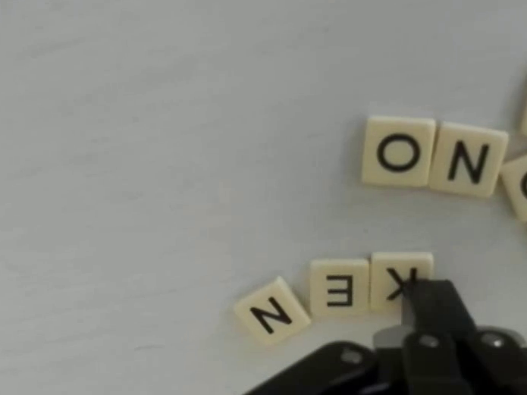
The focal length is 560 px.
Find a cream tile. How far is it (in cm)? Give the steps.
Pixel: (471, 148)
Edge pixels: (462, 194), (474, 127)
Apparent span = sqrt((474 - 462)^2 + (194 - 127)^2) = 68 px
Actual span ≈ 1.9 cm
Distance from the camera = focal length * actual span / apparent span = 560 * 1.9 / 68 = 15.6 cm
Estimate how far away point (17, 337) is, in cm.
18.8
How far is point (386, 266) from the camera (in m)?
0.17
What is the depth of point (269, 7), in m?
0.14
